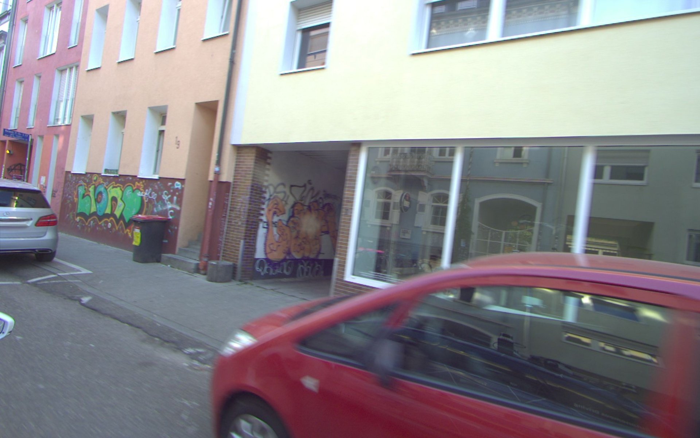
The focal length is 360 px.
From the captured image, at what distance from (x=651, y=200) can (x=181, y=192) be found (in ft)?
36.8

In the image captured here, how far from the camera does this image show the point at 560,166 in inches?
279

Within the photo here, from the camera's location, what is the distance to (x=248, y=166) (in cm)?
765

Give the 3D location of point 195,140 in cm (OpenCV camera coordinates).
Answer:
(-376, -204, 867)

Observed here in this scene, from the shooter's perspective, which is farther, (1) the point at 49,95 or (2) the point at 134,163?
(1) the point at 49,95

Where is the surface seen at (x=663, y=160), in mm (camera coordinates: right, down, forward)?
(5057, -1057, 5826)

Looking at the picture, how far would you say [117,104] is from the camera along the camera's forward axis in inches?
415

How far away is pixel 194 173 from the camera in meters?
8.77

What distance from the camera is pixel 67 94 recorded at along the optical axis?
520 inches

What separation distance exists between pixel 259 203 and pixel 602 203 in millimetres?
8406

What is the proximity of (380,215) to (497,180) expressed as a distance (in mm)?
4153

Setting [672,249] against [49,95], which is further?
[49,95]

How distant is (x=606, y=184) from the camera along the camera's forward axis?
8181mm

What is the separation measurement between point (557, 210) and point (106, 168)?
1292cm

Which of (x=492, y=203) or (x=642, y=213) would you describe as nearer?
(x=642, y=213)

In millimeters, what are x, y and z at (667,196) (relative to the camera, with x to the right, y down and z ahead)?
(7357, -713, 8370)

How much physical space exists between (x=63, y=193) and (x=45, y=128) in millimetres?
3459

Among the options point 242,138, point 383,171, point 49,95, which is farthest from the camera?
point 49,95

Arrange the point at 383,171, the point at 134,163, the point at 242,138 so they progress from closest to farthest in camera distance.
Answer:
the point at 383,171 < the point at 242,138 < the point at 134,163

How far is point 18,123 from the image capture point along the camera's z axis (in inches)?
595

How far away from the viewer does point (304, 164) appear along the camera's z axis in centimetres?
897

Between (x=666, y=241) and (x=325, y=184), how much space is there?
8289 mm

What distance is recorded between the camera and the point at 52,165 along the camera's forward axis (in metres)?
13.2
